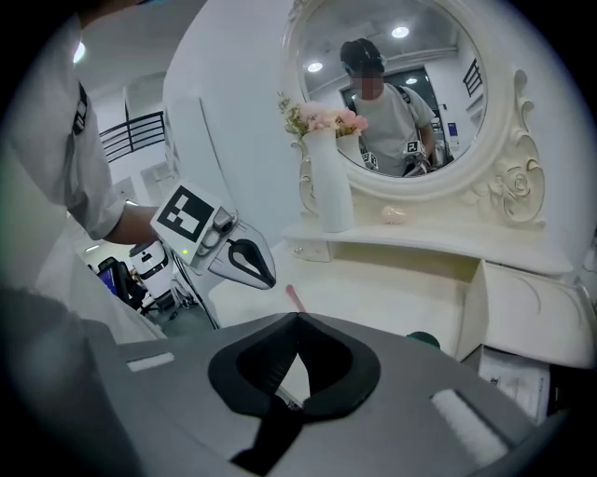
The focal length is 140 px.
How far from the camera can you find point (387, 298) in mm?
233

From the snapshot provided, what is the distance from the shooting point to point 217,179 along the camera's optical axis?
0.847m

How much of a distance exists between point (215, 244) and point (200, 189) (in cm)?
7.5

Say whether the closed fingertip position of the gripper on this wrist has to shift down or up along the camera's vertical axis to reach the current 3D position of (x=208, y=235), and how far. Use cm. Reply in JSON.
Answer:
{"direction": "up", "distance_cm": 6.1}

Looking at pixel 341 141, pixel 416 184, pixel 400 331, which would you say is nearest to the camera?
pixel 400 331

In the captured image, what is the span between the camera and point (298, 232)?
1.408 feet

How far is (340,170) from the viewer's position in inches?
11.68

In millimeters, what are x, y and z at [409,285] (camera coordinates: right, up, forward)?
(226, -89, 235)

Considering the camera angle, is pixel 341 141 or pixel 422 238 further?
pixel 341 141

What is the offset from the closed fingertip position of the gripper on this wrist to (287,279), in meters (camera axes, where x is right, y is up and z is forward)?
(-0.022, -0.053, 0.273)

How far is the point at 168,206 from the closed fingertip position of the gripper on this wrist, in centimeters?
16.6

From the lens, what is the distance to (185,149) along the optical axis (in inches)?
25.92

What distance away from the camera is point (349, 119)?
246 millimetres

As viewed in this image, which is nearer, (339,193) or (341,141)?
(339,193)

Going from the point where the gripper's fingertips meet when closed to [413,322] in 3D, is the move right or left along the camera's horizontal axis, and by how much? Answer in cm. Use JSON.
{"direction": "right", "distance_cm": 19.4}

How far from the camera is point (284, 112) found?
240 mm

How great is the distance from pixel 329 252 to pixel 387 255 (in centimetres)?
15.6

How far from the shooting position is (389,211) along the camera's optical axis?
296mm

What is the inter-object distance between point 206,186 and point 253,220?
39.3 centimetres

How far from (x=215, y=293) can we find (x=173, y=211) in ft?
1.275

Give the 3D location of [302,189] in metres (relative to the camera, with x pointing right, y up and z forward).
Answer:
(0.014, 0.173, 0.454)

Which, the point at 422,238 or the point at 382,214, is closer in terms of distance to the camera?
the point at 422,238

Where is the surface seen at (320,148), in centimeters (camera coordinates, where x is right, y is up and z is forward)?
(4.8, 20.3, 27.3)

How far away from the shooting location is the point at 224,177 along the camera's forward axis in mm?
881

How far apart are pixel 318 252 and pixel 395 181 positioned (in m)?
0.267

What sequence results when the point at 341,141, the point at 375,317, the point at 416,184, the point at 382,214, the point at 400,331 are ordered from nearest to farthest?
the point at 400,331 → the point at 375,317 → the point at 416,184 → the point at 382,214 → the point at 341,141

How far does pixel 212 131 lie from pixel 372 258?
1.155 meters
